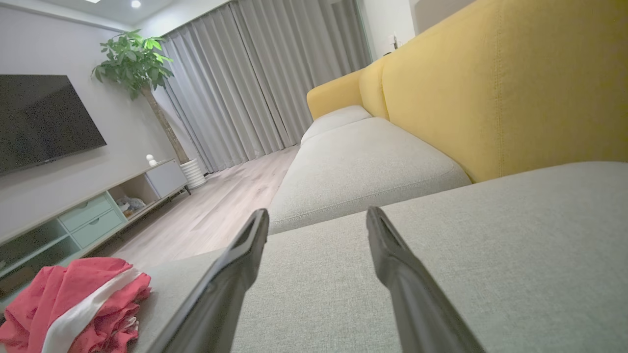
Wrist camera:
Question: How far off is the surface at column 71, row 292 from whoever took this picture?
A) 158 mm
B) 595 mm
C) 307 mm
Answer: C) 307 mm

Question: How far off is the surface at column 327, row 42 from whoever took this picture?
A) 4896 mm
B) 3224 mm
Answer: B) 3224 mm

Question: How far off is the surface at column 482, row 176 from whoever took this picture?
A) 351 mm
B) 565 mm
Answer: B) 565 mm

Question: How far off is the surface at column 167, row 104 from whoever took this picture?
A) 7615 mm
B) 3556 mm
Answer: B) 3556 mm

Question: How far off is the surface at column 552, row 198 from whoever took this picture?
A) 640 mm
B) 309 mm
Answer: B) 309 mm

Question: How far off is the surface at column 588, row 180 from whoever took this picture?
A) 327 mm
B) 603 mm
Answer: A) 327 mm

